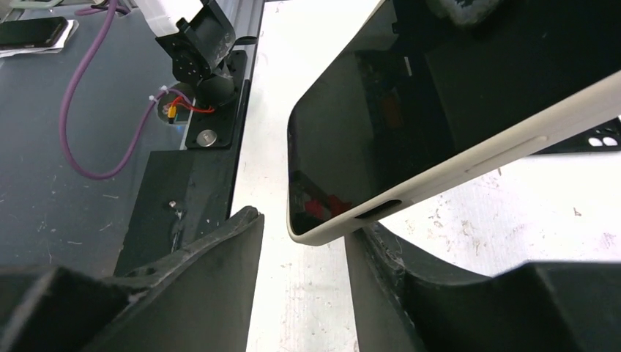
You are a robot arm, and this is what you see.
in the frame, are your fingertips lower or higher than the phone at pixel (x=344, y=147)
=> lower
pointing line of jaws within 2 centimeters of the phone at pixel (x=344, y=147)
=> no
